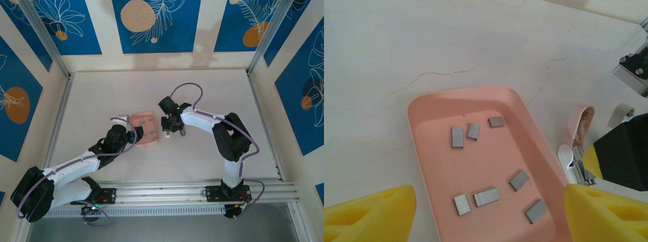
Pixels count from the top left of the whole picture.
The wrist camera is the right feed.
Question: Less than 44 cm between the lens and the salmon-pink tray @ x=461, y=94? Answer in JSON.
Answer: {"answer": true}

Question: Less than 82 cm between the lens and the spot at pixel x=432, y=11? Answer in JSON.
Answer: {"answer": true}

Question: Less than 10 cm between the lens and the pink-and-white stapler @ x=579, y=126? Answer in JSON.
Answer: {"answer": false}

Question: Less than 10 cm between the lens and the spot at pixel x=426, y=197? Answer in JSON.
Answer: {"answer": false}

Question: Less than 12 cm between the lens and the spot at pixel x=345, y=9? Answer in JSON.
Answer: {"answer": false}

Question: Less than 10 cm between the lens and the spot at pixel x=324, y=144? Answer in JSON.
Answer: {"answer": false}

